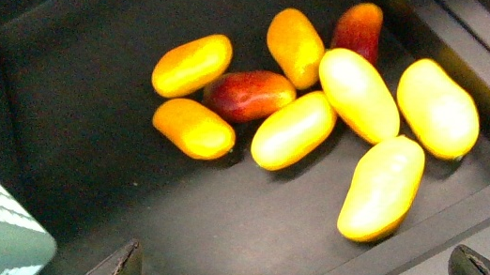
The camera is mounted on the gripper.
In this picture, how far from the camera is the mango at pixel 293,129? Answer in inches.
15.7 in.
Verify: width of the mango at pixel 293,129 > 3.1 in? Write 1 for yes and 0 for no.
0
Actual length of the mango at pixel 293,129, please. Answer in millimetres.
101 mm.
